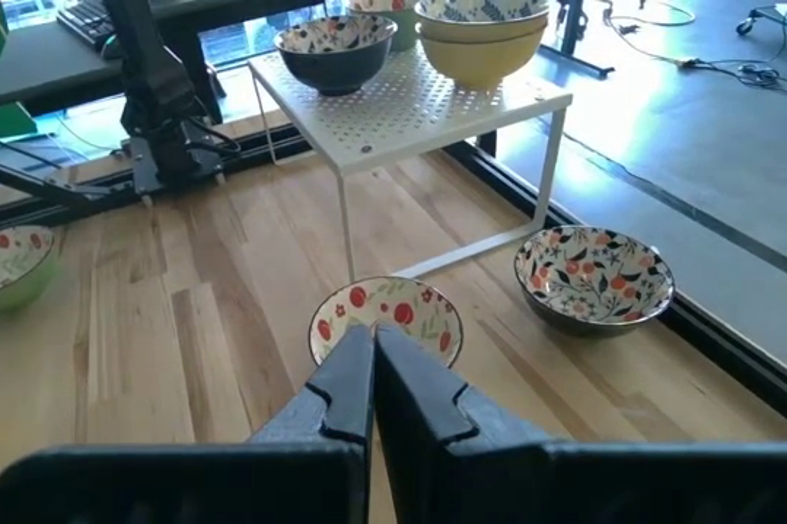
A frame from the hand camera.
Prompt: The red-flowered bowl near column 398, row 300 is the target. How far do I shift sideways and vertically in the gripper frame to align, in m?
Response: Right: 0.049m / down: 0.123m.

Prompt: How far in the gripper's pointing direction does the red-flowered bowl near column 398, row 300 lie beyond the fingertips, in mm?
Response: Approx. 285mm.

